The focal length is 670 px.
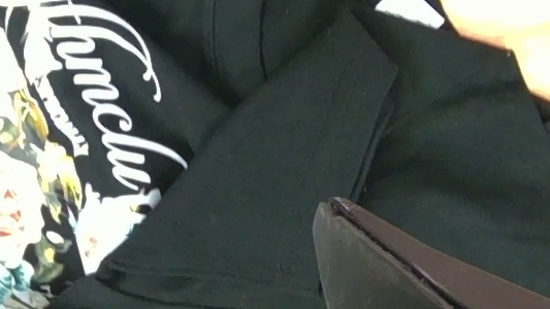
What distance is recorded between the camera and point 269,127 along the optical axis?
11.91 inches

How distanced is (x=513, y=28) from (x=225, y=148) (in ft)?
0.440

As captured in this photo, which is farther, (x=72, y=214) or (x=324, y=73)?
(x=72, y=214)

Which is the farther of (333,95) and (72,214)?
(72,214)

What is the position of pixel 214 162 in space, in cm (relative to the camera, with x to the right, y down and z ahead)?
(-2.9, 0.4, 30.9)

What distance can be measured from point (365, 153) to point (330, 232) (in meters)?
0.155

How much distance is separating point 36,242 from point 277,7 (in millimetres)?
185

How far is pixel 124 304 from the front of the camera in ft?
1.047

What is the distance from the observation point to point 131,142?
1.049 ft

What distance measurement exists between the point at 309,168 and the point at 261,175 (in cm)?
2.2

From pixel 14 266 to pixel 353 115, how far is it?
21.2cm

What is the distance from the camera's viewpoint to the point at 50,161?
347mm

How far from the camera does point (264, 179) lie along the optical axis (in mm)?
304

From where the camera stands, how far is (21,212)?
1.174 feet

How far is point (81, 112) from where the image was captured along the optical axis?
0.313 meters

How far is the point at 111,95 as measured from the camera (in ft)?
1.029

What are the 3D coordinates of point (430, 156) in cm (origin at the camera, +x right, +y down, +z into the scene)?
(6.6, 0.0, 31.0)

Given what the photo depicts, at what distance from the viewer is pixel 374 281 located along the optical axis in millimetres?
116

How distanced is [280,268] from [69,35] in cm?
14.7

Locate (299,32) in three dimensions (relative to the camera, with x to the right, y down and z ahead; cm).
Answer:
(1.0, -5.7, 31.7)
